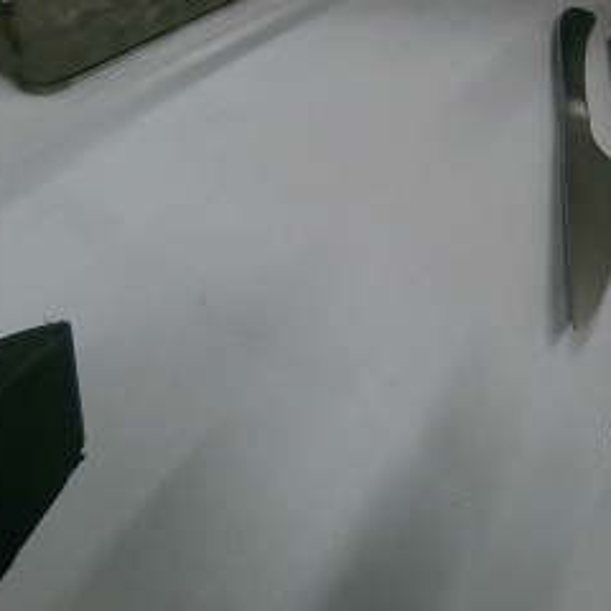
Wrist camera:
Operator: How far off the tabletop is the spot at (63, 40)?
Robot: 1.7 cm
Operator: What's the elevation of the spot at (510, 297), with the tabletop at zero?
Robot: 0.0 cm
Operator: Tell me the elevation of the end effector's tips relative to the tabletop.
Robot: 3.0 cm
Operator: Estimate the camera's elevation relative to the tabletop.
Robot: 12.3 cm
